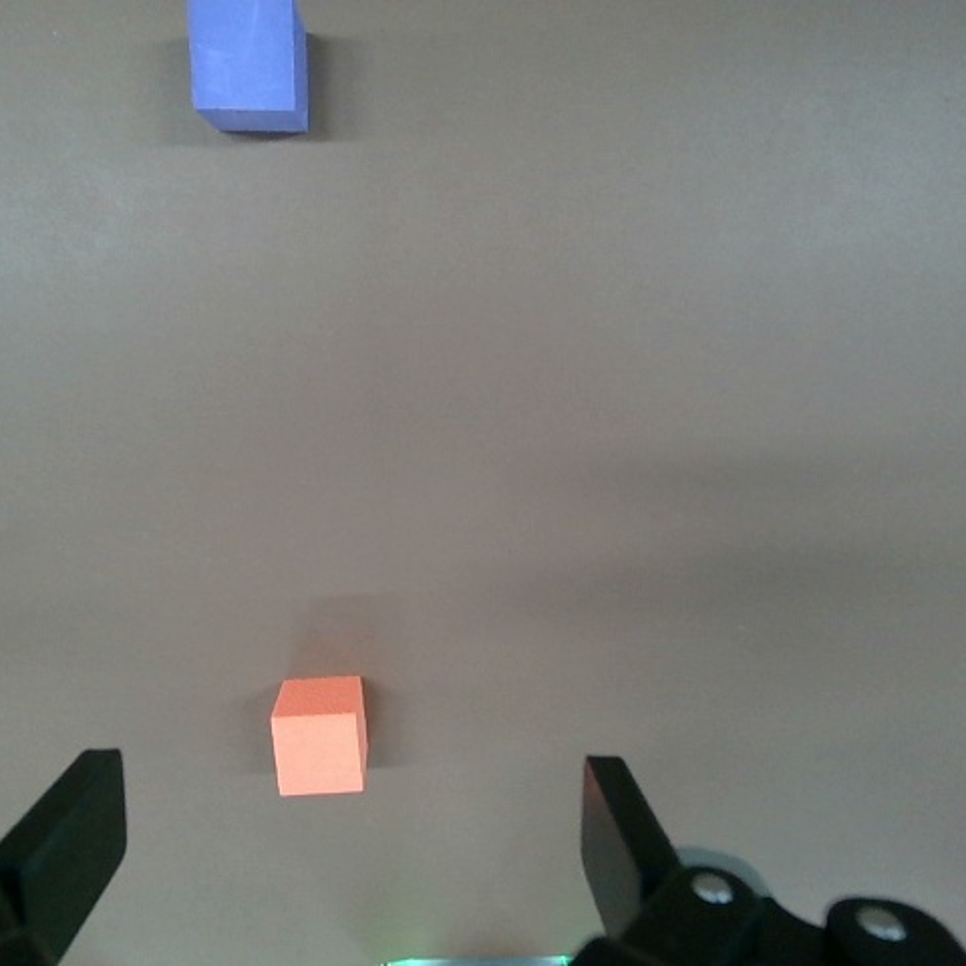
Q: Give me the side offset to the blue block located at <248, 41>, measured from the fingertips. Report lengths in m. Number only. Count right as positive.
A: -0.078
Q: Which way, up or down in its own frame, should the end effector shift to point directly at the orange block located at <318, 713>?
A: down
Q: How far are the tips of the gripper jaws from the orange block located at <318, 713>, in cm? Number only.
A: 40.1
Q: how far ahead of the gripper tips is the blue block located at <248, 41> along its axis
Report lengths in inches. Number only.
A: 12.0
